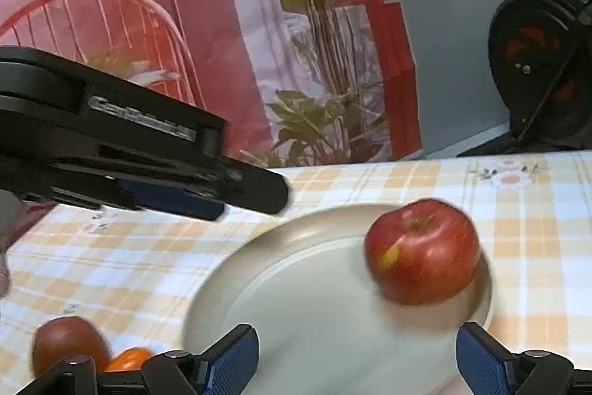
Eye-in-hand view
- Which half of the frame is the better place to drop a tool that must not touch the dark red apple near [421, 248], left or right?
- Left.
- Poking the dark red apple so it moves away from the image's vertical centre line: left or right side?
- Left.
